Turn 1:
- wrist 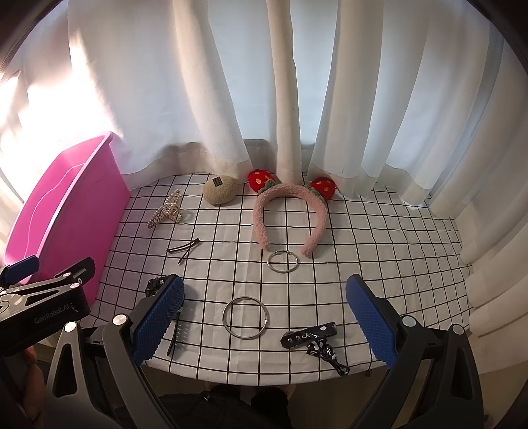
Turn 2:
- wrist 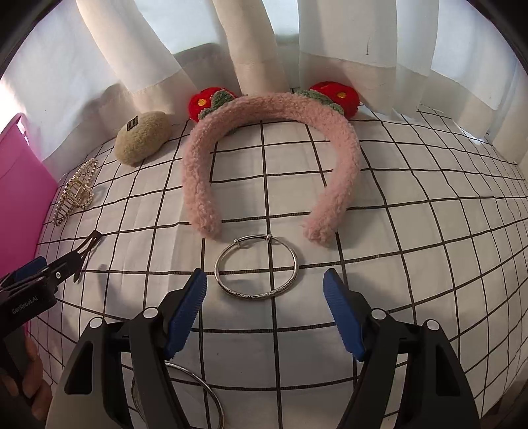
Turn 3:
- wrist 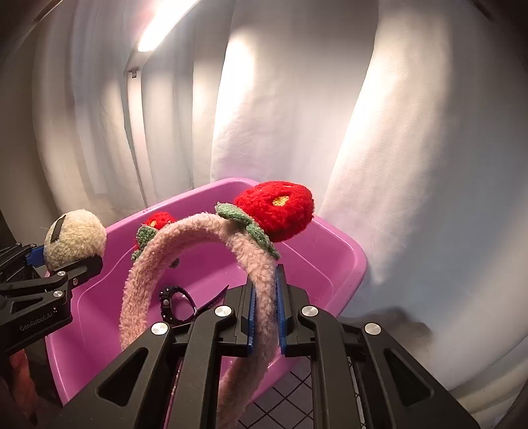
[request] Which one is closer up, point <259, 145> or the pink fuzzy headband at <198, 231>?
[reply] the pink fuzzy headband at <198, 231>
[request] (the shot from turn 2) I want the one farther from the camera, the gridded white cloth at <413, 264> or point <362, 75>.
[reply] point <362, 75>
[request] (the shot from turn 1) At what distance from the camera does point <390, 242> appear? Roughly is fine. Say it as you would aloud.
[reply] three hundred ninety-three millimetres
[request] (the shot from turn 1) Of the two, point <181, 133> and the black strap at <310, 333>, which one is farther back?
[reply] point <181, 133>
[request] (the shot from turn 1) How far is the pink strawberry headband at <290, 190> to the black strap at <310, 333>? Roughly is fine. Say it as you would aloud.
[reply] two hundred ninety-three millimetres
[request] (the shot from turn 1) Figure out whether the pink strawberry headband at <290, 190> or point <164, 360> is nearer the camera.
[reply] point <164, 360>
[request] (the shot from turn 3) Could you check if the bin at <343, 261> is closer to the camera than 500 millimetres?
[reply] yes
